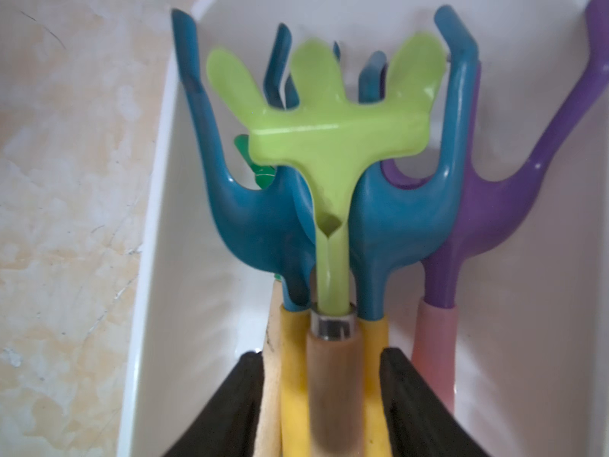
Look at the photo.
Q1. What's the difference between how far the surface at [155, 434] is and how far the light-green rake seen at [330, 134] is from the camera (millimetres)? Reply in plain English.
A1. It's 29 millimeters farther away.

Q2. What's the difference between how far the surface at [453, 349] is and how far the surface at [295, 109] is from the camera (millimetres)? Reply in plain English.
A2. It's 30 millimeters farther away.

Q3. What's the difference between how far the surface at [118, 283] is and how far the surface at [147, 424] is from the camera (millimetres)? Reply in plain English.
A3. It's 68 millimeters farther away.

Q4. What's the difference between how far the surface at [65, 19] is and how far the surface at [174, 437] is from the camera (millimetres)? Reply in plain English.
A4. It's 66 millimeters farther away.

Q5. Not the pixel distance, the real one: how far is the surface at [118, 283] from the light-green rake seen at [330, 134] (millimetres)? Reply in plain English.
A5. Looks like 174 millimeters.

Q6. If I drew a straight line from the surface at [147, 424] to the surface at [155, 434], how long would it be (millimetres)? Reply in plain English.
A6. Around 9 millimeters.

